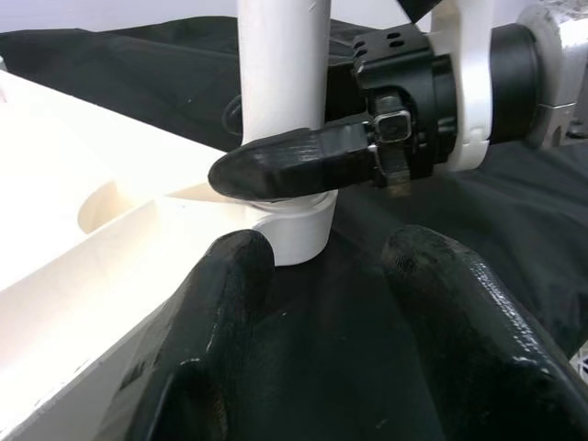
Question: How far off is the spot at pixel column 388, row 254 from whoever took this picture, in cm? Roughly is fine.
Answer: 10 cm

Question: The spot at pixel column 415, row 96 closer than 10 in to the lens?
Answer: yes

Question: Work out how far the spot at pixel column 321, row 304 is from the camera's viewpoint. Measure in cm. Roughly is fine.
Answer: 22 cm

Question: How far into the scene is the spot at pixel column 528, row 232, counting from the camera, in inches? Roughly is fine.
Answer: 10 in

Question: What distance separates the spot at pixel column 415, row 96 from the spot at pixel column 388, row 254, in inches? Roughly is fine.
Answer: 3 in

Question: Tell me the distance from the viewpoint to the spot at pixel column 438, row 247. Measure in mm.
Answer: 79 mm

